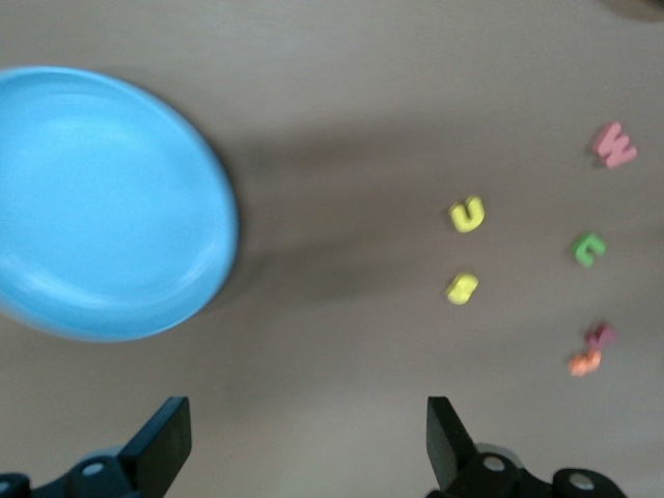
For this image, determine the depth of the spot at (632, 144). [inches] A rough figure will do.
13 inches

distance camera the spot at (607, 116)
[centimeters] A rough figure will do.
32 centimeters

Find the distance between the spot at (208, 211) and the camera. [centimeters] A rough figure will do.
30 centimeters

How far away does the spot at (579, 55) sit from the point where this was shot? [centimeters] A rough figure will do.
30 centimeters

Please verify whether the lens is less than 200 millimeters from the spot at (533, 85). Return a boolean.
false

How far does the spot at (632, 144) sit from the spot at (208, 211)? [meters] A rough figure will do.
0.35 meters

